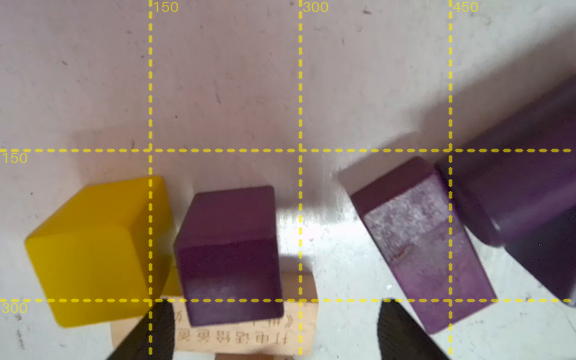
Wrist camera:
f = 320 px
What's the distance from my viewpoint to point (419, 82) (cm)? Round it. ~10 cm.
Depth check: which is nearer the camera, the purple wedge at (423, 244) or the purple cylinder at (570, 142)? The purple cylinder.
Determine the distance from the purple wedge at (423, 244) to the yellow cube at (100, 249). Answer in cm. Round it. ~10 cm.
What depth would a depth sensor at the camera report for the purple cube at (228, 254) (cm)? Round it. ~9 cm.
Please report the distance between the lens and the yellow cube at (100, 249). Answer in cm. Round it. ~9 cm.
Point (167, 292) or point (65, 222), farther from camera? Point (167, 292).
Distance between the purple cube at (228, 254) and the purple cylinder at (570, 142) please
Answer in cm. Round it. ~10 cm.
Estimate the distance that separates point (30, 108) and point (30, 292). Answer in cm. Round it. ~7 cm.
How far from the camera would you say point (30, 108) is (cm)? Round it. ~10 cm.
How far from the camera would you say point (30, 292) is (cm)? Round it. ~13 cm.
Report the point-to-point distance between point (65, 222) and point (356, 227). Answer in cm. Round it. ~10 cm.
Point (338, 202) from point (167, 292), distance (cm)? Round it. ~7 cm.
